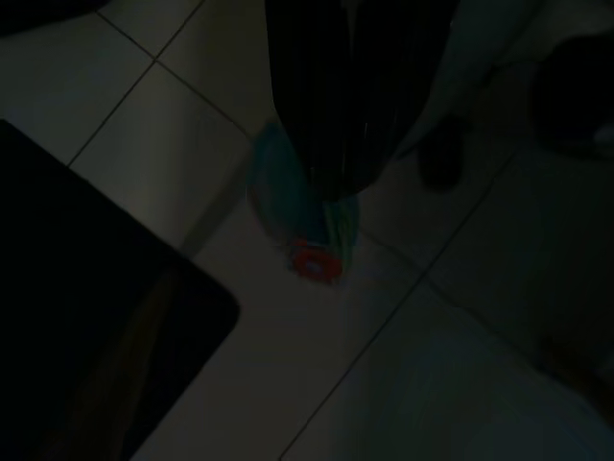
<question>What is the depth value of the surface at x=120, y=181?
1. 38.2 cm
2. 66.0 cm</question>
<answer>2</answer>
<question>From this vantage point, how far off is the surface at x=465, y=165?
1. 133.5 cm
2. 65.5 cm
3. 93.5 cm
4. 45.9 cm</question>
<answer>2</answer>
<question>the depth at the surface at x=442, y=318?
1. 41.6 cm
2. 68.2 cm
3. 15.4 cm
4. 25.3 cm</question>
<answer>2</answer>
